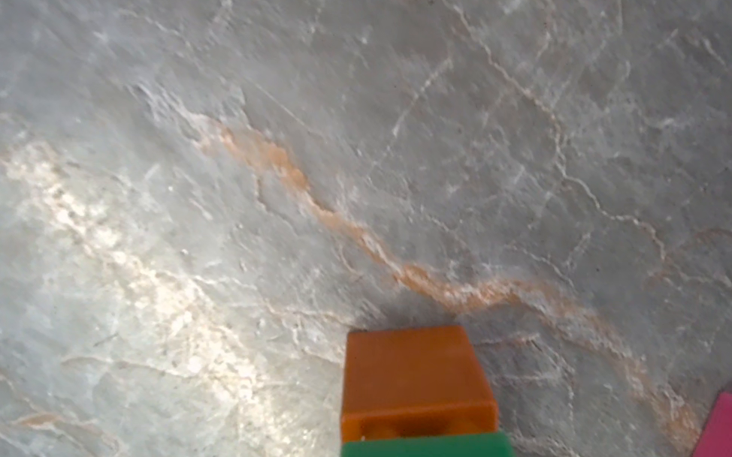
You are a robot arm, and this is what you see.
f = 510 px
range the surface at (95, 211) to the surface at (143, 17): 42 mm
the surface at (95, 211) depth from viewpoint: 127 mm
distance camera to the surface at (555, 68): 120 mm
